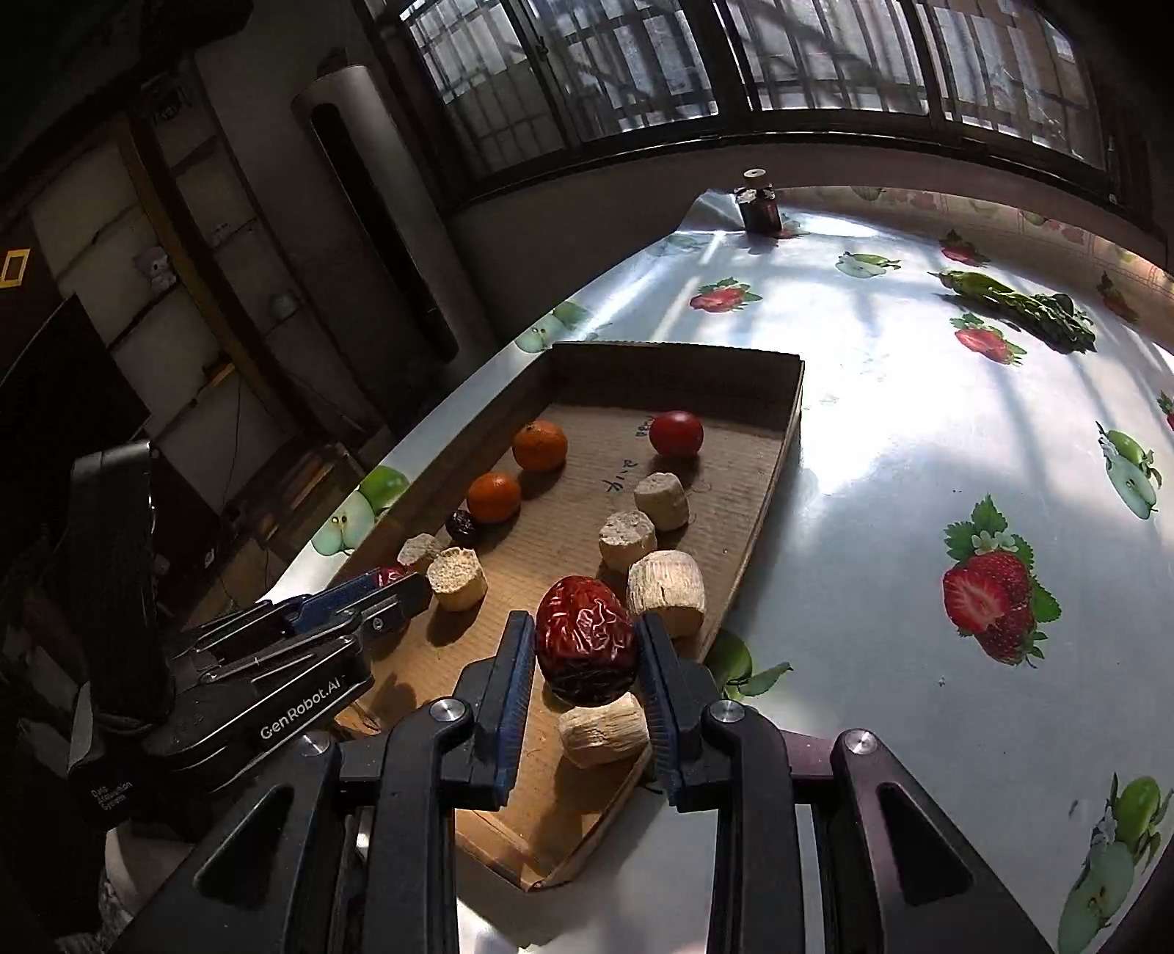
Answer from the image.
The red tomato at (679, 432) measures 3.1 centimetres across.
The depth of the red tomato at (679, 432) is 24.7 centimetres.
Depth comparison of the shallow cardboard tray and the big red date at (585, 627): the farther is the shallow cardboard tray.
